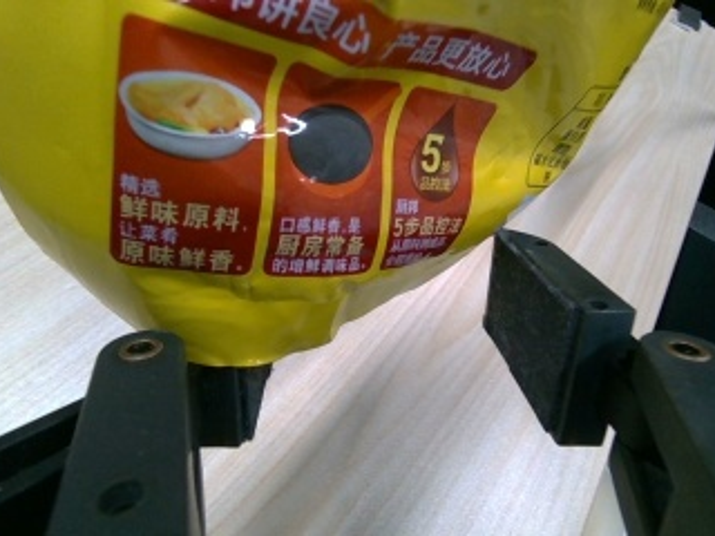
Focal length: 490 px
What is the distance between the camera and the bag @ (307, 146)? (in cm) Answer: The bag @ (307, 146) sits about 6.6 centimetres away.
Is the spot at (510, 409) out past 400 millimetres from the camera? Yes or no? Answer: no
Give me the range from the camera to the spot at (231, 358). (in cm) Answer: It's 7.8 centimetres away.
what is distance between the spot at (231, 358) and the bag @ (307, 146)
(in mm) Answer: About 36 millimetres.
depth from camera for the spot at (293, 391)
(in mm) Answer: About 153 millimetres.
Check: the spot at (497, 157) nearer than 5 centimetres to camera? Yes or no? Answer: no
